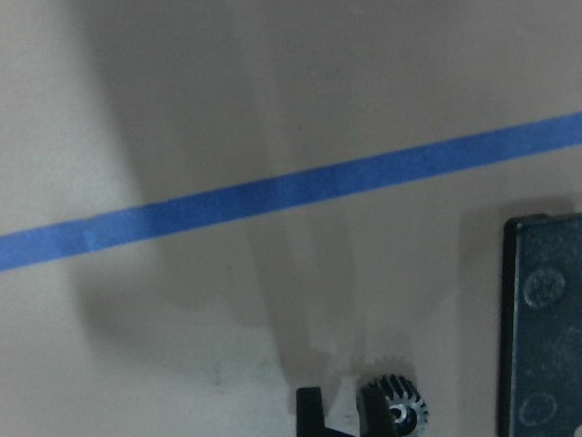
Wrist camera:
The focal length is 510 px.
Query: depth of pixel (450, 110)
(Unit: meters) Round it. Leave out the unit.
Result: 0.15
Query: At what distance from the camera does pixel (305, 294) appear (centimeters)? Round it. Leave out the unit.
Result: 16
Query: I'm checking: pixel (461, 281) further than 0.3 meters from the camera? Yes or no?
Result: no
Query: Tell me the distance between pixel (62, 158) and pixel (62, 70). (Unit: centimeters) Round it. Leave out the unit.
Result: 2
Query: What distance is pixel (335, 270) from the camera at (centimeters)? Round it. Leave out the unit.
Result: 16
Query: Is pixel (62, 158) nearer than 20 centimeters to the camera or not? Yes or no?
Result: yes
